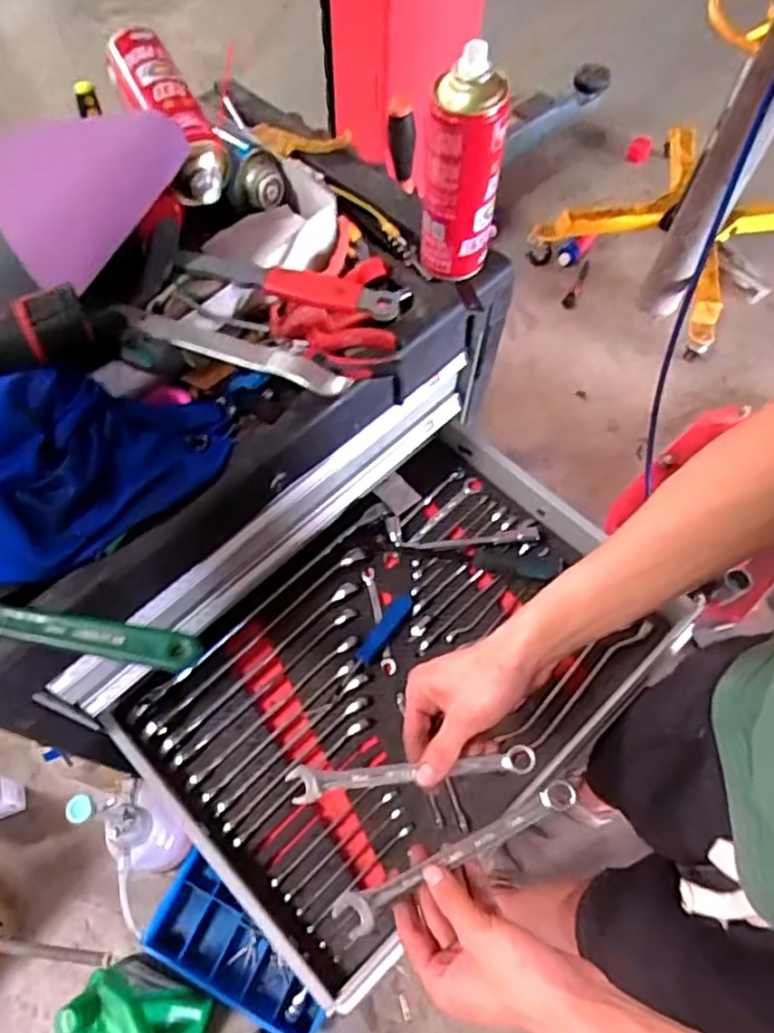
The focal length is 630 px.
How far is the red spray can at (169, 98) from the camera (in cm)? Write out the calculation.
Edge pixels: (117, 31), (219, 201)
Actual size ≈ 19.8 cm
Apparent size = √((219 - 117)² + (201 - 31)²) = 198 px
Distance from the camera = focal length · actual size / apparent size = 630 · 19.8 / 198 = 63.0 cm
